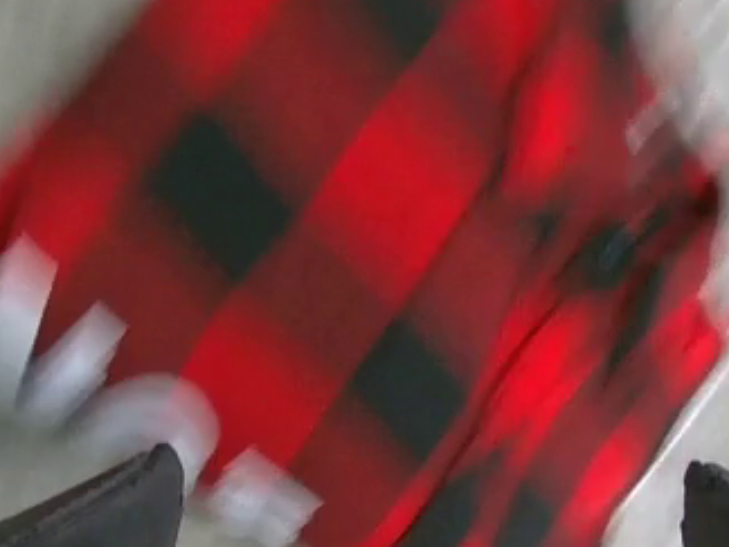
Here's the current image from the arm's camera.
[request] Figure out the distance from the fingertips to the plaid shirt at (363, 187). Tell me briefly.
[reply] The gap from the gripper tips to the plaid shirt at (363, 187) is around 4.0 in.
